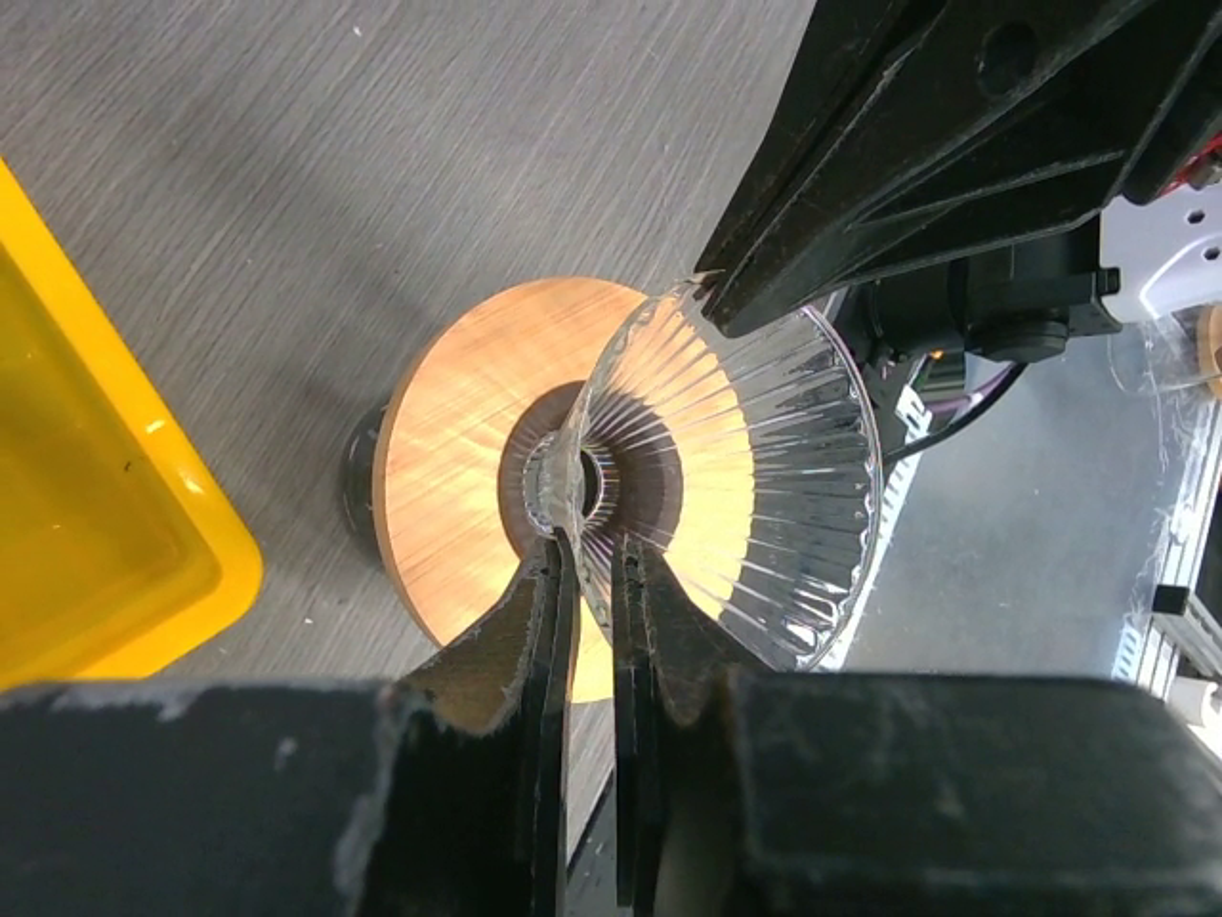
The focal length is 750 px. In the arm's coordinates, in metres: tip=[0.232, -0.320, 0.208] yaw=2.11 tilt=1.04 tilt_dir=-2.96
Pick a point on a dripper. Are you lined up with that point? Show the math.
Dripper: pixel (764, 459)
Spot straight below the gripper: (489, 544)
Gap right in the picture ≈ 0.070 m
Gap up in the picture ≈ 0.023 m
Picture right, in the arm's axes = (cos(yaw), sin(yaw)) = (cos(2.11), sin(2.11)) = (-0.513, 0.858)
Picture up, in the arm's axes = (-sin(yaw), cos(yaw)) = (-0.858, -0.513)
Move = gap right * picture right + gap up * picture up = 0.070 * (-0.513, 0.858) + 0.023 * (-0.858, -0.513) = (-0.056, 0.048) m
Goal = tip + move = (0.232, -0.320) + (-0.056, 0.048) = (0.176, -0.272) m
Length of the move = sqrt((-0.056)^2 + 0.048^2) = 0.074 m
Lined up (within 0.02 m)? 0.074 >= 0.02, so no
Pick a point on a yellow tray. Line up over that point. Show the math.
Yellow tray: pixel (115, 554)
Spot straight below the gripper: (489, 544)
Gap right in the picture ≈ -0.085 m
Gap up in the picture ≈ -0.007 m
Picture right, in the arm's axes = (cos(yaw), sin(yaw)) = (cos(2.11), sin(2.11)) = (-0.513, 0.858)
Picture up, in the arm's axes = (-sin(yaw), cos(yaw)) = (-0.858, -0.513)
Move = gap right * picture right + gap up * picture up = -0.085 * (-0.513, 0.858) + (-0.007) * (-0.858, -0.513) = (0.050, -0.069) m
Goal = tip + move = (0.232, -0.320) + (0.050, -0.069) = (0.282, -0.389) m
Length of the move = sqrt(0.050^2 + (-0.069)^2) = 0.085 m
Lined up before the move (within 0.02 m)? 0.085 >= 0.02, so no
